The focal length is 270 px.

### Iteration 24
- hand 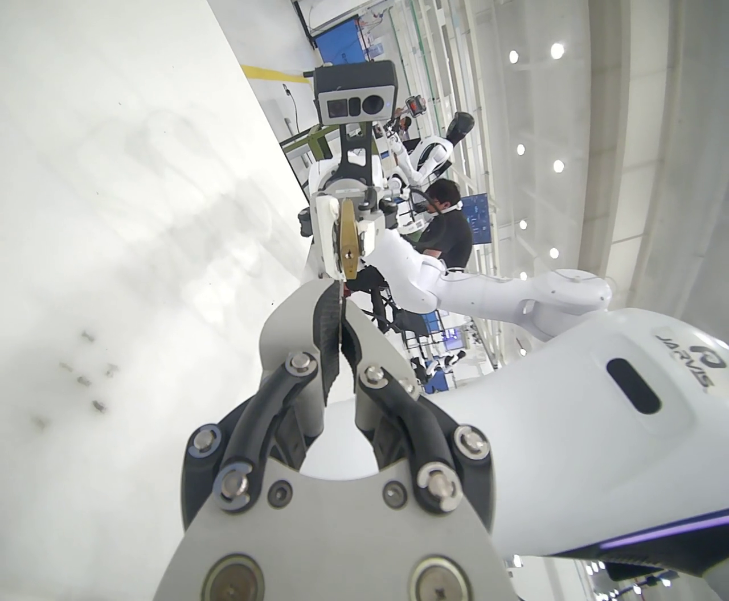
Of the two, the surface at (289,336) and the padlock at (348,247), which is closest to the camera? The surface at (289,336)
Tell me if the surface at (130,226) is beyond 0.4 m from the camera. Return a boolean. False

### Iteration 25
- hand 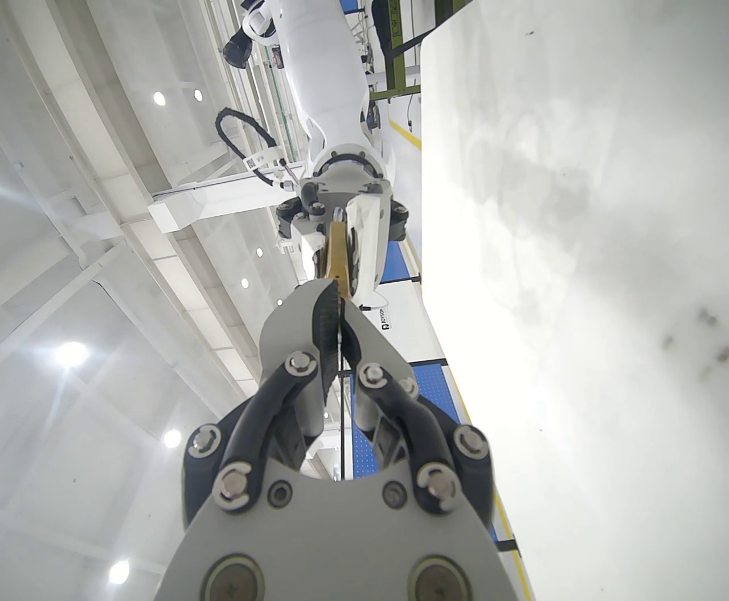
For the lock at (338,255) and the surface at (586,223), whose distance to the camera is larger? The surface at (586,223)
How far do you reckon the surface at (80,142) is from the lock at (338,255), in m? Roughly 4.0 m
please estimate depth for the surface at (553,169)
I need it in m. Roughly 0.2 m
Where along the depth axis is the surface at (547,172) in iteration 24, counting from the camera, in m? Roughly 4.2 m
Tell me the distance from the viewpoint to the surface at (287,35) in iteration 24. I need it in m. Roughly 3.3 m
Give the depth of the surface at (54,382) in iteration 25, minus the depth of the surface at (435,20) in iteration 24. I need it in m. -1.9 m
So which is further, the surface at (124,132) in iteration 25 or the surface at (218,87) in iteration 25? The surface at (218,87) in iteration 25
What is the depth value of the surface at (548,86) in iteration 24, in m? Roughly 3.5 m
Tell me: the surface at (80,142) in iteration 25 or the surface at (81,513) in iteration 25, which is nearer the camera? The surface at (81,513) in iteration 25
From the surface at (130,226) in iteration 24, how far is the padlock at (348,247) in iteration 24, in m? Roughly 0.2 m
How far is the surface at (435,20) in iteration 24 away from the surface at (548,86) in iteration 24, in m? Roughly 2.2 m
